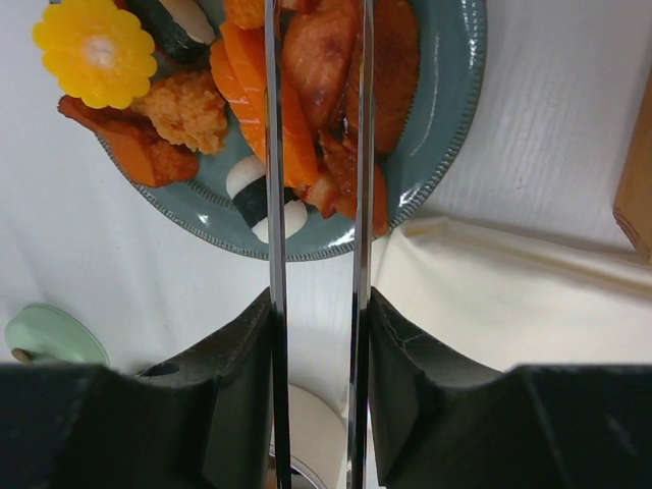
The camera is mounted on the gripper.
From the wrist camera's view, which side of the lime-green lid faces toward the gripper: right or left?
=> Right.
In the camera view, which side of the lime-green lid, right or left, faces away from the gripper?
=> Left.
